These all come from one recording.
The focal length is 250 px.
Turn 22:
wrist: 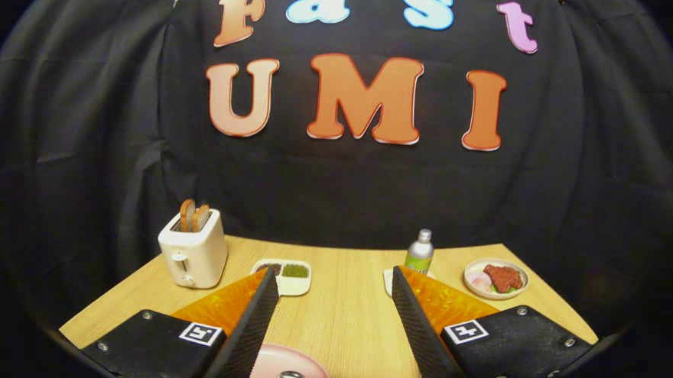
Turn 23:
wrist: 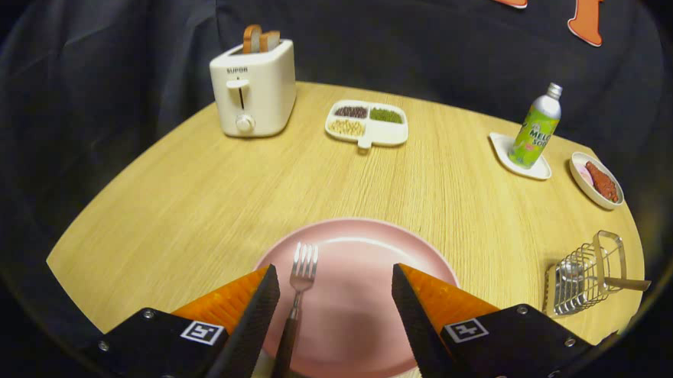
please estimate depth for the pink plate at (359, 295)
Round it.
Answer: about 0.23 meters
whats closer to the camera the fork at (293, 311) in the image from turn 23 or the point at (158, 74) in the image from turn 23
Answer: the fork at (293, 311) in the image from turn 23
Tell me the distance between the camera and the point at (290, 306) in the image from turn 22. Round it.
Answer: about 0.49 meters
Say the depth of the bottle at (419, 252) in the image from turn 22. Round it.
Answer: about 0.50 meters
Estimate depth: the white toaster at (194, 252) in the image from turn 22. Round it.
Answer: about 0.45 meters
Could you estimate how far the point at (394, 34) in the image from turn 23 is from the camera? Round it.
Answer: about 0.54 meters
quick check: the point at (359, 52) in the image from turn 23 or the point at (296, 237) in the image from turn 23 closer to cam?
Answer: the point at (296, 237) in the image from turn 23
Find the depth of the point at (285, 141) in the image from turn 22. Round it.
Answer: about 0.78 meters
